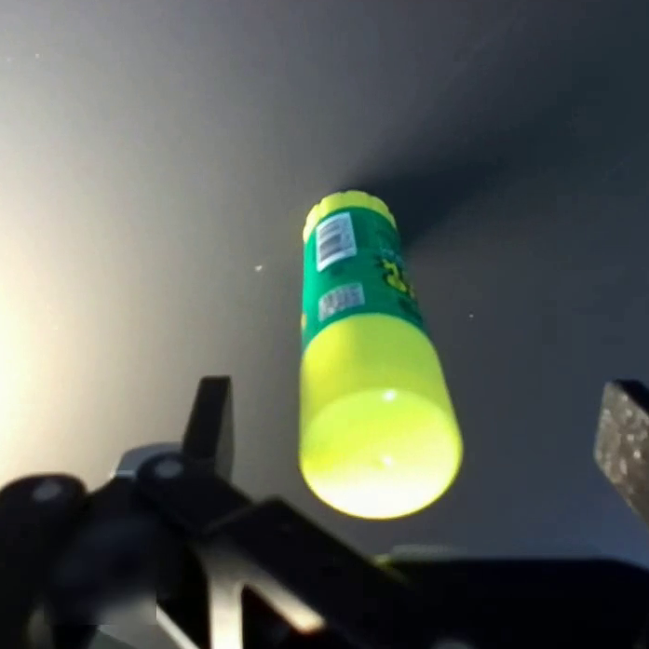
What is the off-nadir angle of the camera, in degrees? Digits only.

29

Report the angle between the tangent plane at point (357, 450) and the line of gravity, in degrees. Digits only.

79

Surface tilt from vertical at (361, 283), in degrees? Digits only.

1

